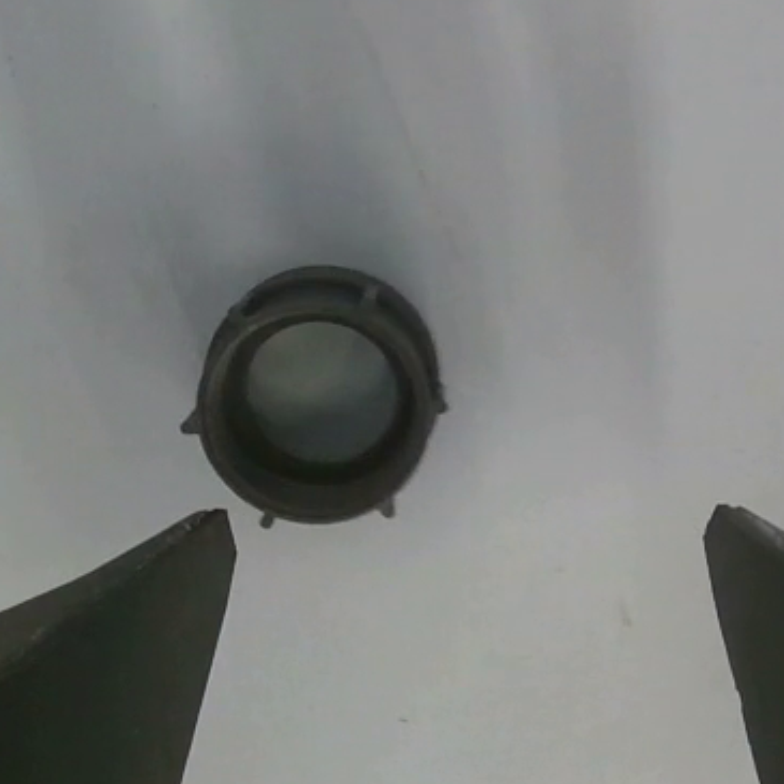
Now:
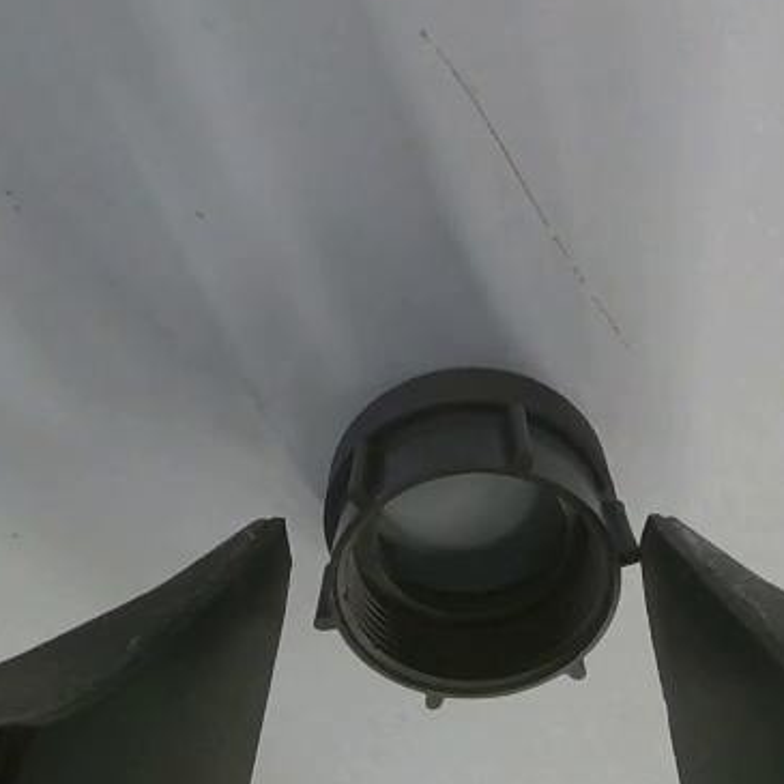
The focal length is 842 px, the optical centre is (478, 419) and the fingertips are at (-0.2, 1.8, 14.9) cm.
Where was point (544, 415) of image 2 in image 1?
[393, 305]
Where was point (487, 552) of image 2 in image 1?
[333, 422]
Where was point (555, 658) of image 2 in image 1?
[371, 497]
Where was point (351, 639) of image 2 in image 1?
[207, 445]
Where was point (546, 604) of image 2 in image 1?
[374, 469]
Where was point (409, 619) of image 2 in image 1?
[258, 456]
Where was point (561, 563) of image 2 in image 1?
[389, 431]
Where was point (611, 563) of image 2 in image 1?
[425, 412]
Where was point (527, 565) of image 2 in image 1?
[364, 436]
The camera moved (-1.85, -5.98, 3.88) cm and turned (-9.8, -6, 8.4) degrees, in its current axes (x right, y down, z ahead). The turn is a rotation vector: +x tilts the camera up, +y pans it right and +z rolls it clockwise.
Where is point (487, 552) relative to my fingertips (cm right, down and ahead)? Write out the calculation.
Match in image 1: (333, 422)
Lens distortion: small
With the camera's turn undone = (333, 422) rotated by (9.8, 6, -8.4) degrees = (413, 293)
Shift in y = 293 - 552 = -259 px
Pixels from centre = 293 - 419 = -126 px
Depth = (focal length * move down - pixels from centre * move ahead) / shift = (842 * (-5.98) - (-126) * 3.88) / (-259) = (-5035.16 - (-488.88)) / (-259) = -4546.28 / (-259) = 17.6 cm
Right of the camera = (x - centre x) * depth / focal length = (487 - 478) * 17.6 / 842 = 0.2 cm
Down from the camera = (y - centre y) * depth / focal length = (552 - 419) * 17.6 / 842 = 2.8 cm
From the fingertips = (right, down, depth) - fingertips = (0.2, 2.8, 17.6) - (-0.2, 1.8, 14.9) = (0.4, 1.0, 2.7) cm
Between the fingers? no
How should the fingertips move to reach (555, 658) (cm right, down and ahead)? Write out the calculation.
Match in image 1: (371, 497)
Lens distortion: small
With the camera's turn undone = (371, 497) rotated by (9.8, 6, -8.4) degrees = (462, 361)
Shift in y = 361 - 658 = -297 px
Pixels from centre = 361 - 419 = -58 px
Depth = (focal length * move down - pixels from centre * move ahead) / shift = (842 * (-5.98) - (-58) * 3.88) / (-297) = (-5035.16 - (-225.04)) / (-297) = -4810.12 / (-297) = 16.2 cm
Right of the camera = (x - centre x) * depth / focal length = (555 - 478) * 16.2 / 842 = 1.5 cm
Down from the camera = (y - centre y) * depth / focal length = (658 - 419) * 16.2 / 842 = 4.6 cm
From the fingertips = (right, down, depth) - fingertips = (1.5, 4.6, 16.2) - (-0.2, 1.8, 14.9) = (1.7, 2.8, 1.3) cm
Between the fingers? no
